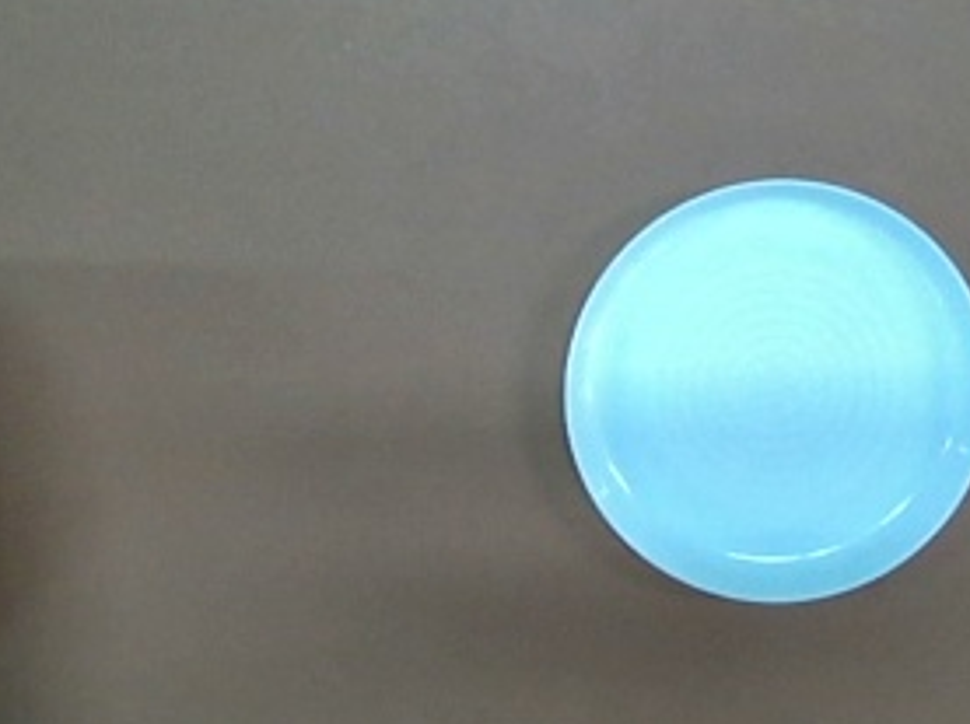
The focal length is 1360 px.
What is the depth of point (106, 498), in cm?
59.4
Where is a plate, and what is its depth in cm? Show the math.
Location: (779, 362)
Edges: (779, 180), (779, 603)
Size in pixels = 603 − 180 = 423 px
True size ≈ 18.4 cm
Depth = focal length × true size ÷ size in pixels = 1360 × 18.4 ÷ 423 = 59.2 cm
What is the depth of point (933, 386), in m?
0.59
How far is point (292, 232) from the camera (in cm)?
58.0
